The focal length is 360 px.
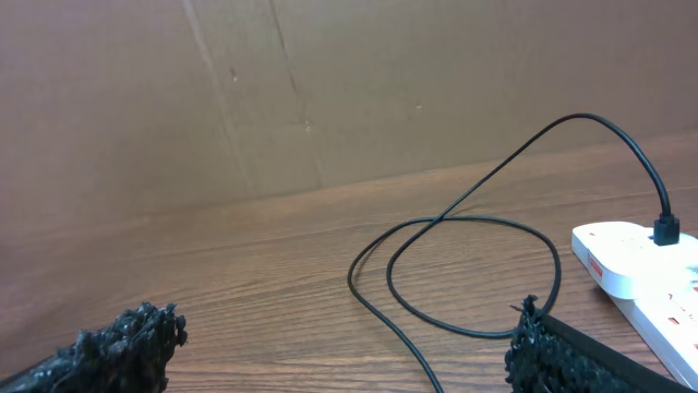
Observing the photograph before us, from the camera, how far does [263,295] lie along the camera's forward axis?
0.416 m

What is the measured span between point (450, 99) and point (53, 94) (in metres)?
0.726

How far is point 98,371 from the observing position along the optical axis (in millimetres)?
67

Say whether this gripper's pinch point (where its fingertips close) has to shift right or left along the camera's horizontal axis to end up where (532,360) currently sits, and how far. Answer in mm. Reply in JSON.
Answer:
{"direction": "right", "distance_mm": 46}

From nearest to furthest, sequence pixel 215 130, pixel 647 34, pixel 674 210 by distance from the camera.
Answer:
pixel 674 210 → pixel 647 34 → pixel 215 130

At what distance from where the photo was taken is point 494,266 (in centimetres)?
36.6

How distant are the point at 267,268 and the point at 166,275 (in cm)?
16.3

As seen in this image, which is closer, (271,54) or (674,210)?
(674,210)

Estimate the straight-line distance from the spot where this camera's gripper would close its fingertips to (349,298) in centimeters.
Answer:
29.3

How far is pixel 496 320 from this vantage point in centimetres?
30.7

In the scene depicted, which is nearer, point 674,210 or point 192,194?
point 674,210

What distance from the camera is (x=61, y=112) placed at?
0.673 m

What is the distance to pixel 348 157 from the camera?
2.079 ft

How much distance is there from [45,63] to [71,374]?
2.647ft

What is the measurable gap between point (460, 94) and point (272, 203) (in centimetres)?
37.7

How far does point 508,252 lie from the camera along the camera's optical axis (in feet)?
1.252

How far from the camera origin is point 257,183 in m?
0.681

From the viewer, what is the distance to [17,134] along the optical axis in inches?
27.87

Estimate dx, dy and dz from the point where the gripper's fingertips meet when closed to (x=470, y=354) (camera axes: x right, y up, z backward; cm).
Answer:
(10.1, -9.4, -19.0)

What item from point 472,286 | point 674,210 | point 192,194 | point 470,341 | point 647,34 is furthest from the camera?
point 192,194

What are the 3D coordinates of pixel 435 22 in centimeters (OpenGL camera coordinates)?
(13.4, 25.8, -52.7)

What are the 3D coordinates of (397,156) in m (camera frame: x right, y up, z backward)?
(0.090, 0.067, -0.621)

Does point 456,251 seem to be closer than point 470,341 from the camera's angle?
No

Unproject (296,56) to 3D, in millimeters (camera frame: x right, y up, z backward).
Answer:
(-81, 225, -574)

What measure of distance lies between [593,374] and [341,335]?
29.0 cm

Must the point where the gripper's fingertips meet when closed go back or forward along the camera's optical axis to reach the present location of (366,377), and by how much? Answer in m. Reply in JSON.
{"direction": "forward", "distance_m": 0.194}

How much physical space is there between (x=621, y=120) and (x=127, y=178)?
2.939ft
